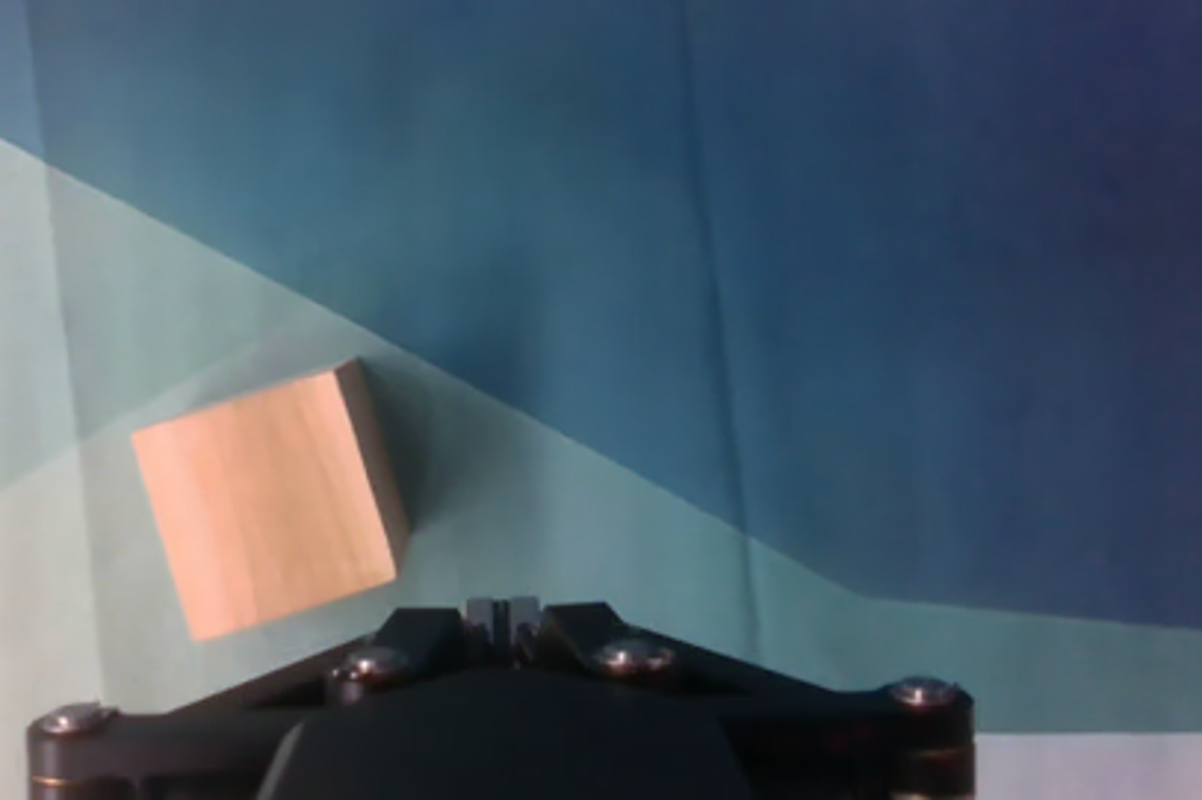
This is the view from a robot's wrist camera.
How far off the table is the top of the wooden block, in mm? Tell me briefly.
It reaches 58 millimetres.
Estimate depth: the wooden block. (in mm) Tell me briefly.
Approximately 359 millimetres.
